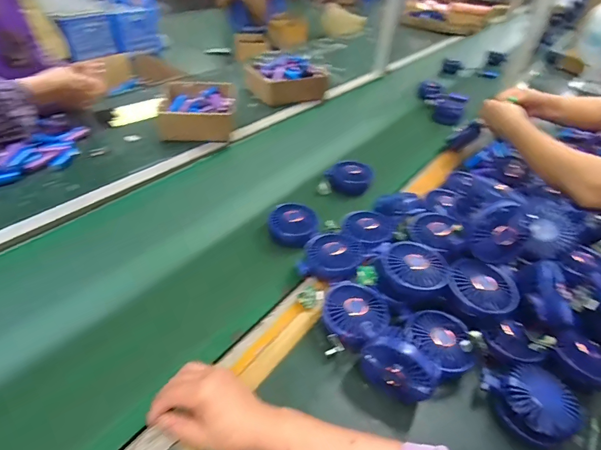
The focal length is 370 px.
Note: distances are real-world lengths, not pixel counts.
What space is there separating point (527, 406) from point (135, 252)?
653 mm

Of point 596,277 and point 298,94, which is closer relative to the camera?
point 596,277

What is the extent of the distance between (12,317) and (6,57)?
2.151 feet

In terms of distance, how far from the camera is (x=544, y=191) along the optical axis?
2.254 feet

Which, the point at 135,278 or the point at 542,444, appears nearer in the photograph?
the point at 542,444

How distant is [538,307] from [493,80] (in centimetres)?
132.4

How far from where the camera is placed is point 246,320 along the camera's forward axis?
734mm

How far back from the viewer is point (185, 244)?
28.67 inches

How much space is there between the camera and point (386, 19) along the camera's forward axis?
1.348 metres

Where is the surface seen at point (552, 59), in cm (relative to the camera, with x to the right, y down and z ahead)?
(104.1, -68.8, 154.3)

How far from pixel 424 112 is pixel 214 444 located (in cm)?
112.0

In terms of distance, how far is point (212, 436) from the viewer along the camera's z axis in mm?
366

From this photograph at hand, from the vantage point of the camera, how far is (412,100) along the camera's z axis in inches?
53.54

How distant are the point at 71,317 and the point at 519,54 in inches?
61.36

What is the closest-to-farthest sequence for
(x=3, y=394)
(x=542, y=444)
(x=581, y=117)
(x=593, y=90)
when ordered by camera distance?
(x=542, y=444) → (x=3, y=394) → (x=581, y=117) → (x=593, y=90)

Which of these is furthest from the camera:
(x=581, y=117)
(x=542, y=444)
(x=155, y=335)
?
(x=581, y=117)

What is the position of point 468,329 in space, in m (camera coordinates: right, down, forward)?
(0.223, 0.140, 0.493)

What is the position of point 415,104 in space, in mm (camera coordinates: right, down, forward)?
(423, -448, 1365)

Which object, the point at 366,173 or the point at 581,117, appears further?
the point at 581,117

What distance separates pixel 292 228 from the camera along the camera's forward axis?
631mm

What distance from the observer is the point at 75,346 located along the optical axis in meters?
0.589

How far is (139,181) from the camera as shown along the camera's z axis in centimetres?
78.3

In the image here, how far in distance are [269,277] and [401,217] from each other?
0.292 metres
